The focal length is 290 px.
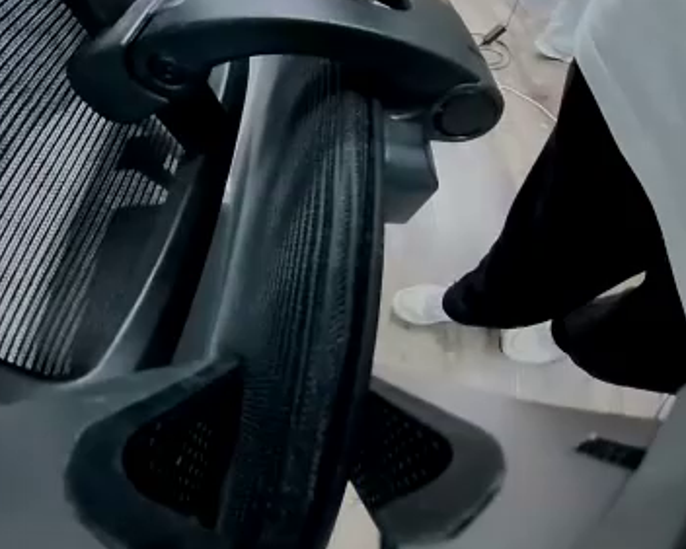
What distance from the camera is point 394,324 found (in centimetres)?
84.2

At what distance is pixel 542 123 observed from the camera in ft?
3.01

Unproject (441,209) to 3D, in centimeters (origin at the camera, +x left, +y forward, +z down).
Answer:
(-31.1, 90.5, -19.6)

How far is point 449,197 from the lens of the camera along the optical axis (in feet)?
2.99

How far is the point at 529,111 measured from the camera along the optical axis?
939 millimetres

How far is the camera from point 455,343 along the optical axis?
2.620 ft

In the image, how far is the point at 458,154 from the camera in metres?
0.95

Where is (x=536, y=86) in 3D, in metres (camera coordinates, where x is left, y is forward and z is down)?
(-0.834, 0.985, -0.722)

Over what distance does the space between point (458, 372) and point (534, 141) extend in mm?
806

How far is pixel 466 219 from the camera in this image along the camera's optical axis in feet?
2.90

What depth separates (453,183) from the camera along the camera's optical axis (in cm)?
92.1

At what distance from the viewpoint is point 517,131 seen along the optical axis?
36.63 inches

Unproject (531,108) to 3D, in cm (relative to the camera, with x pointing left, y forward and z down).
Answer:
(-73.9, 94.2, -58.9)

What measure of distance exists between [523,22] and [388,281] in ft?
4.88
